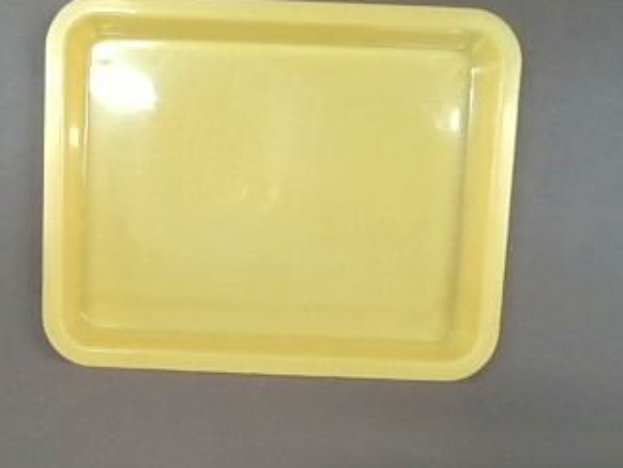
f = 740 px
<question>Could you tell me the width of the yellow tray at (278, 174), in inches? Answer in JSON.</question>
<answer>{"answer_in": 13.3}</answer>
